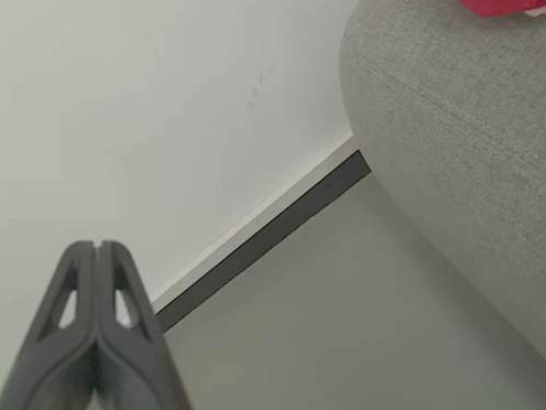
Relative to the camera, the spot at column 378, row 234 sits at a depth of 73.0 centimetres.
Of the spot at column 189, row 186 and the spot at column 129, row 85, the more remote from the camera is the spot at column 189, row 186.
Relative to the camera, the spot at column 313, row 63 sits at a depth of 68.7 centimetres.
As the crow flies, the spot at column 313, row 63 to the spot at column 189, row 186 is 21.1 centimetres.
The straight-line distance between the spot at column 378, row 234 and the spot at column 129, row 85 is 35.5 centimetres.
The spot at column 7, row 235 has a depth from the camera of 66.1 centimetres.
